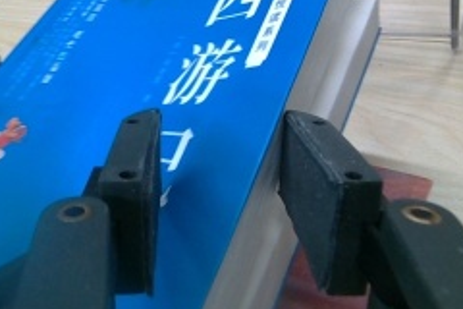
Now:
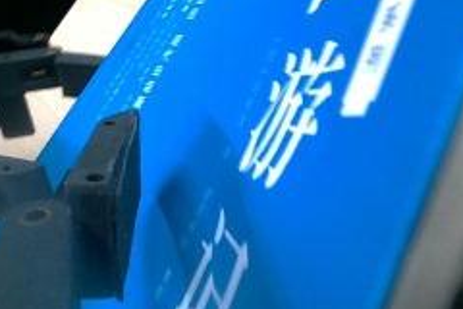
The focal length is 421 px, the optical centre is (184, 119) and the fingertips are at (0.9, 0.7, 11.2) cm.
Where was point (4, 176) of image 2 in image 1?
out of view
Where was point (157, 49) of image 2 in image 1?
[60, 41]
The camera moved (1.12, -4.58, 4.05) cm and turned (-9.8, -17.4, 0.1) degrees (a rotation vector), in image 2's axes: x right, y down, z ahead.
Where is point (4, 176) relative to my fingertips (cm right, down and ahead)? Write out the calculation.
Same point in image 1: out of view, so can't triangulate
Depth ≈ 13.8 cm
Right of the camera = (x - centre x) · depth / focal length = (4 - 184) · 13.8 / 421 = -5.9 cm
Down from the camera = (y - centre y) · depth / focal length = (176 - 119) · 13.8 / 421 = 1.9 cm
Offset = (right, down, depth) - fingertips = (-5.9, 1.9, 13.8) - (0.9, 0.7, 11.2) = (-6.8, 1.2, 2.6) cm
Between the fingers? no
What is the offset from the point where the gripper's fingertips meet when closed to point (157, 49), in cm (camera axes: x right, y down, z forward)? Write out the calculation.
Same point in image 1: (60, 41)
Lens distortion: small
Without the rotation = (60, 41) rotated by (9.8, 17.4, -0.1) degrees = (189, -32)
Disparity in y = -32 - 49 = -81 px
Pixels from centre = -32 - 119 = -151 px
Depth = (focal length · move down - pixels from centre · move ahead) / disparity = (421 · (-4.58) - (-151) · 4.05) / (-81) = (-1928.18 - (-611.55)) / (-81) = -1316.63 / (-81) = 16.3 cm
Right of the camera = (x - centre x) · depth / focal length = (157 - 184) · 16.3 / 421 = -1.0 cm
Down from the camera = (y - centre y) · depth / focal length = (49 - 119) · 16.3 / 421 = -2.7 cm
Offset = (right, down, depth) - fingertips = (-1.0, -2.7, 16.3) - (0.9, 0.7, 11.2) = (-1.9, -3.4, 5.1) cm
Between the fingers? no
